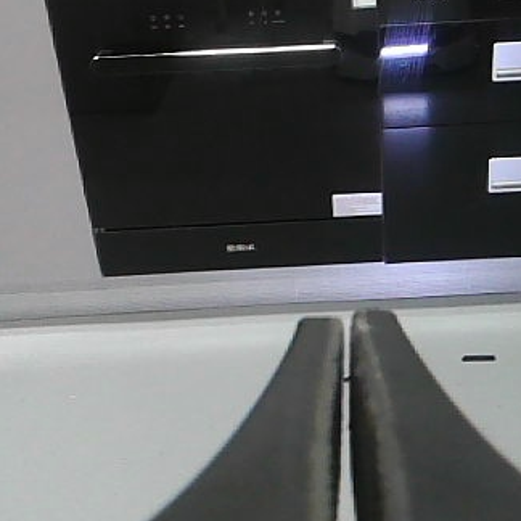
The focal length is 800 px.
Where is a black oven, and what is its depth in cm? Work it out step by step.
Location: (222, 119)
Endpoints: (73, 129), (378, 113)
Apparent size = √((378 − 73)² + (129 − 113)²) = 305 px
Actual size ≈ 57.1 cm
Depth = focal length × actual size / apparent size = 800 × 57.1 / 305 = 149.8 cm
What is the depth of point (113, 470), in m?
1.305
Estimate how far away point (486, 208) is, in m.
1.606
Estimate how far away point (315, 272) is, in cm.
167.0
